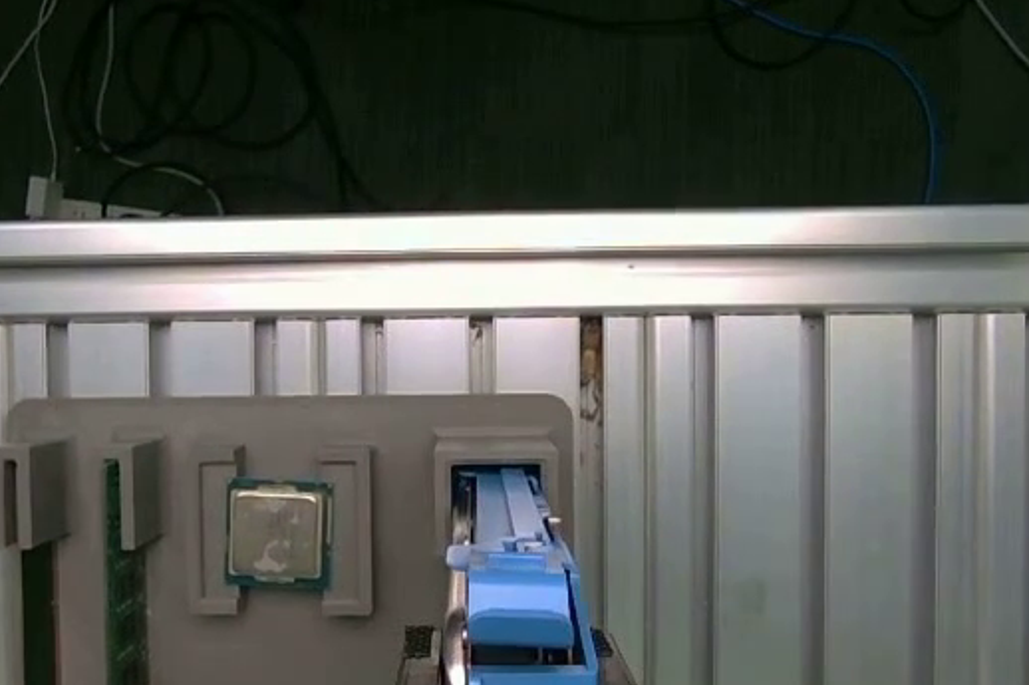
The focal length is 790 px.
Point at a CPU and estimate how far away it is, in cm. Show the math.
Location: (279, 533)
Edge pixels: (274, 586), (279, 481)
Size in the image = sqrt((279 - 274)^2 + (586 - 481)^2) = 105 px
True size ≈ 3.7 cm
Depth = focal length * true size / size in the image = 790 * 3.7 / 105 = 27.8 cm
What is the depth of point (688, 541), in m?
0.287
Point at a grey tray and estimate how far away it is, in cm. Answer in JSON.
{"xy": [394, 439], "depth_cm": 27.9}
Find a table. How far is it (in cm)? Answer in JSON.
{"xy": [809, 467], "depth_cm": 28.4}
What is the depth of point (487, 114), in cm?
111.9
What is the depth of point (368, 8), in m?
1.126
